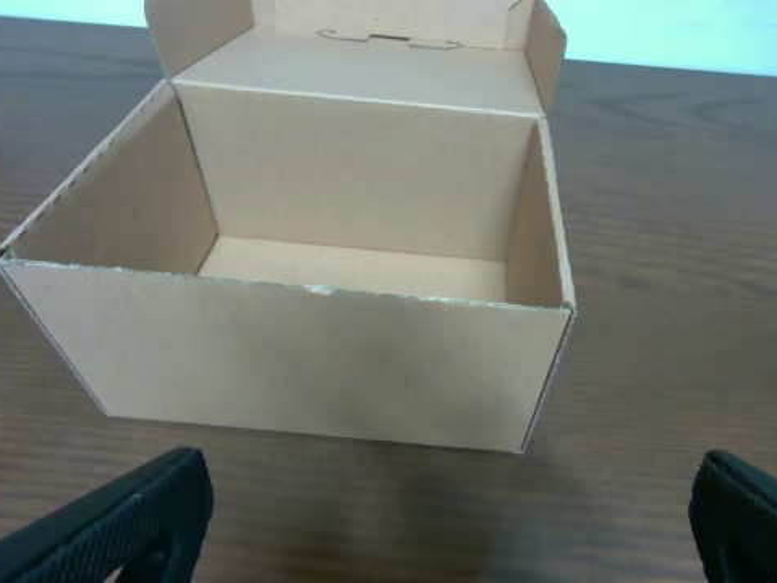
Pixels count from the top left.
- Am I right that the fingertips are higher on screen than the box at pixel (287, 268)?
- No.
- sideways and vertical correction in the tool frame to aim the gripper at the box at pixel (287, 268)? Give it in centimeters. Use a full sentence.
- The sideways and vertical offset from the gripper's axis to the box at pixel (287, 268) is 9.6 centimeters left and 5.4 centimeters down.
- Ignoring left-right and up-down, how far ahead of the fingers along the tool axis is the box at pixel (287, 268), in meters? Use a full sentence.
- The forward offset of the box at pixel (287, 268) from the gripper's fingertips along the tool axis is 0.220 meters.
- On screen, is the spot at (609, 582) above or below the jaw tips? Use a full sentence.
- In the photo, the spot at (609, 582) is below the jaw tips.
